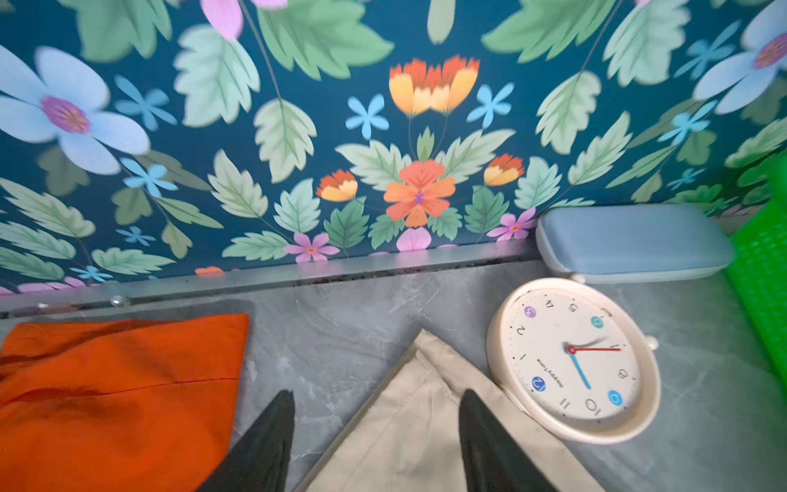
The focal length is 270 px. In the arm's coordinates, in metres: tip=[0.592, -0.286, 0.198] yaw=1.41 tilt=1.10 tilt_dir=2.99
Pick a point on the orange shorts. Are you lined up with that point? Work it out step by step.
Orange shorts: at (115, 396)
Where the gripper would land if lowered vertically: (379, 441)
Gap right in the image ≈ -0.224 m
Gap up in the image ≈ 0.031 m
Image right, in the arm's axes = (cos(yaw), sin(yaw)) = (cos(1.41), sin(1.41)) = (0.160, 0.987)
Image up, in the arm's axes = (-sin(yaw), cos(yaw)) = (-0.987, 0.160)
Move = gap right × image right + gap up × image up = -0.224 × (0.160, 0.987) + 0.031 × (-0.987, 0.160) = (-0.066, -0.216) m
New position = tip + move = (0.592, -0.286) + (-0.066, -0.216) = (0.526, -0.502) m
Distance to move = √((-0.066)² + (-0.216)²) = 0.226 m
Lined up (within 0.02 m)? 0.226 ≥ 0.02, so no
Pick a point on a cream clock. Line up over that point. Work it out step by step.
Cream clock: at (570, 358)
Where the gripper would land if lowered vertically: (379, 441)
Gap right in the image ≈ 0.165 m
Gap up in the image ≈ 0.052 m
Image right, in the arm's axes = (cos(yaw), sin(yaw)) = (cos(1.41), sin(1.41)) = (0.160, 0.987)
Image up, in the arm's axes = (-sin(yaw), cos(yaw)) = (-0.987, 0.160)
Move = gap right × image right + gap up × image up = 0.165 × (0.160, 0.987) + 0.052 × (-0.987, 0.160) = (-0.025, 0.171) m
New position = tip + move = (0.592, -0.286) + (-0.025, 0.171) = (0.567, -0.115) m
Distance to move = √((-0.025)² + 0.171²) = 0.173 m
Lined up before the move (within 0.02 m)? 0.173 ≥ 0.02, so no
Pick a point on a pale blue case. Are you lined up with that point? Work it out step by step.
Pale blue case: at (631, 243)
Where the gripper would land if lowered vertically: (379, 441)
Gap right in the image ≈ 0.259 m
Gap up in the image ≈ 0.152 m
Image right, in the arm's axes = (cos(yaw), sin(yaw)) = (cos(1.41), sin(1.41)) = (0.160, 0.987)
Image up, in the arm's axes = (-sin(yaw), cos(yaw)) = (-0.987, 0.160)
Move = gap right × image right + gap up × image up = 0.259 × (0.160, 0.987) + 0.152 × (-0.987, 0.160) = (-0.109, 0.280) m
New position = tip + move = (0.592, -0.286) + (-0.109, 0.280) = (0.483, -0.006) m
Distance to move = √((-0.109)² + 0.280²) = 0.300 m
Lined up (within 0.02 m)? 0.300 ≥ 0.02, so no
